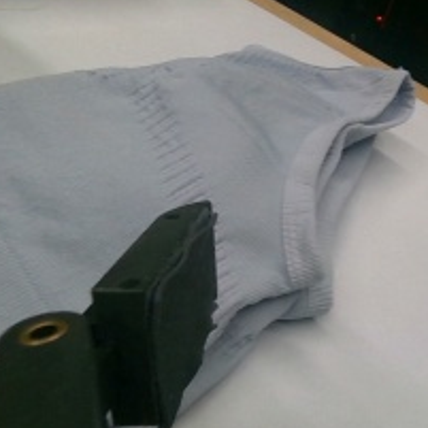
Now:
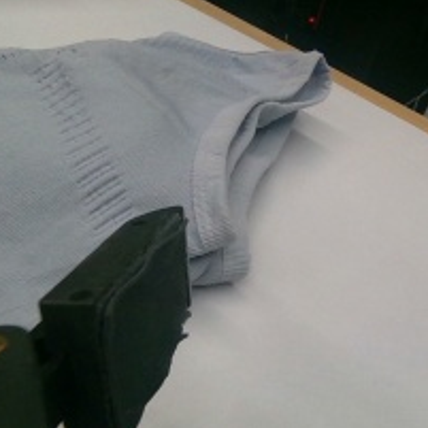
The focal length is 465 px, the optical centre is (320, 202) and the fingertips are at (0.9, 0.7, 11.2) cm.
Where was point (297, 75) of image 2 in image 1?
[381, 93]
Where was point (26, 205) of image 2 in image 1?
[124, 234]
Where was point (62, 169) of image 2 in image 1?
[159, 198]
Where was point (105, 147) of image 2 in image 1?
[199, 176]
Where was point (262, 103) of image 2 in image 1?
[349, 125]
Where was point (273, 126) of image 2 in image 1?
[355, 147]
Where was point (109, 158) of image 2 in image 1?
[203, 188]
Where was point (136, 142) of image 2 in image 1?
[228, 170]
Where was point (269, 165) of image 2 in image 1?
[351, 189]
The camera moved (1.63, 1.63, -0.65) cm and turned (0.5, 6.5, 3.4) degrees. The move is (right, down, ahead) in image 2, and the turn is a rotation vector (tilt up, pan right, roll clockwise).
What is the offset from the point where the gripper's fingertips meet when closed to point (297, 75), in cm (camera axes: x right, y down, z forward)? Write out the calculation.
Match in image 1: (381, 93)
Lens distortion: small
Corrected for the turn = (381, 93) rotated by (-0.5, -6.5, -3.4) degrees = (321, 96)
Parallax in x = 321 - 297 = 24 px
Pixels from centre = 321 - 320 = 1 px
Depth = (focal length · move right - pixels from centre · move ahead) / parallax = (465 · 1.63 - 1 · (-0.65)) / 24 = (757.95 - (-0.65)) / 24 = 758.6 / 24 = 31.6 cm
Right of the camera = (x - centre x) · depth / focal length = (297 - 320) · 31.6 / 465 = -1.6 cm
Down from the camera = (y - centre y) · depth / focal length = (75 - 202) · 31.6 / 465 = -8.6 cm
Offset = (right, down, depth) - fingertips = (-1.6, -8.6, 31.6) - (0.9, 0.7, 11.2) = (-2.5, -9.3, 20.4) cm
Would the fingertips close on that exact spot? no
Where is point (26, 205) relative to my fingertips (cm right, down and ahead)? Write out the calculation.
Match in image 1: (124, 234)
Lens distortion: small
Corrected for the turn = (124, 234) rotated by (-0.5, -6.5, -3.4) degrees = (61, 254)
Parallax in y = 254 - 205 = 49 px
Pixels from centre = 254 - 202 = 52 px
Depth = (focal length · move down - pixels from centre · move ahead) / parallax = (465 · 1.63 - 52 · (-0.65)) / 49 = (757.95 - (-33.8)) / 49 = 791.75 / 49 = 16.2 cm
Right of the camera = (x - centre x) · depth / focal length = (26 - 320) · 16.2 / 465 = -10.2 cm
Down from the camera = (y - centre y) · depth / focal length = (205 - 202) · 16.2 / 465 = 0.1 cm
Offset = (right, down, depth) - fingertips = (-10.2, 0.1, 16.2) - (0.9, 0.7, 11.2) = (-11.1, -0.6, 5.0) cm
Would the fingertips close on that exact spot? no
